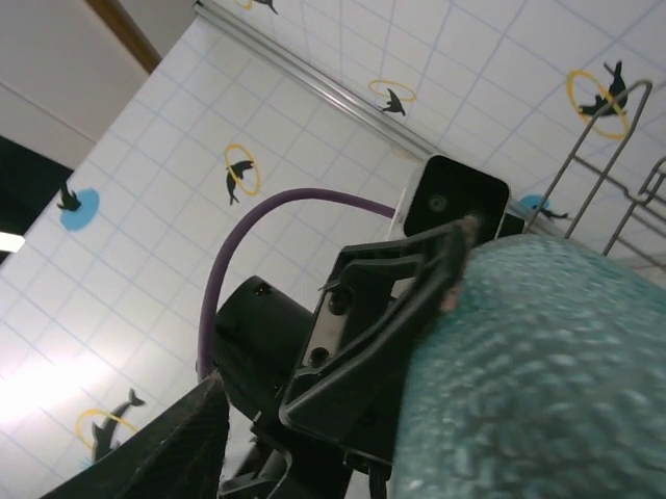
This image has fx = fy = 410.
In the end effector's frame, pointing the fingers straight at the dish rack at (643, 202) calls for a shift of 30.5 centimeters right and 6.2 centimeters down.
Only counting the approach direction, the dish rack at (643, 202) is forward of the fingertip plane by 32.2 centimeters.
